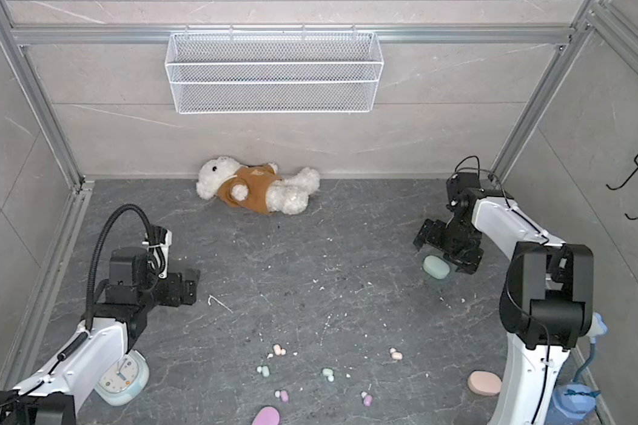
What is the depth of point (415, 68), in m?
1.021
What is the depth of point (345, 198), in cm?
118.4
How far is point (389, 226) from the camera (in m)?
1.133
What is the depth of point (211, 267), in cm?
105.0
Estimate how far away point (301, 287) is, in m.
1.016
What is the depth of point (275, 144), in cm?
118.3
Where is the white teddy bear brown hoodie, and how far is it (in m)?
(259, 186), 1.092 m
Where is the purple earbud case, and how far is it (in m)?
(266, 421), 0.808 m
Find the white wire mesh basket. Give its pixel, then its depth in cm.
(227, 78), 95.8 cm
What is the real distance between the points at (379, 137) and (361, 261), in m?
0.342
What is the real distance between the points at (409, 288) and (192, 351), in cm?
50.6
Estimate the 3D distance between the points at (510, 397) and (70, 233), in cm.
102.2
